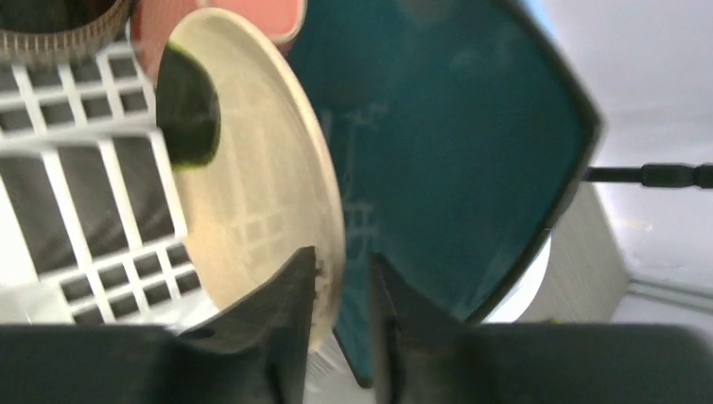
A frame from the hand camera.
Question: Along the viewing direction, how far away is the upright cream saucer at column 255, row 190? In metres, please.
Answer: 0.173 m

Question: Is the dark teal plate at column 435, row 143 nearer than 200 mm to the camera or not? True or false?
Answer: true

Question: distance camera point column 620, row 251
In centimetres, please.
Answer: 64.1 cm

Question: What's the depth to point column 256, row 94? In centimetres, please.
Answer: 15.3 cm

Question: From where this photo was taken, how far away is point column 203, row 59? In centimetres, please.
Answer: 16.3 cm

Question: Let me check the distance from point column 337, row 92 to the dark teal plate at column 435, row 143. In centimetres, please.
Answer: 7.4 cm

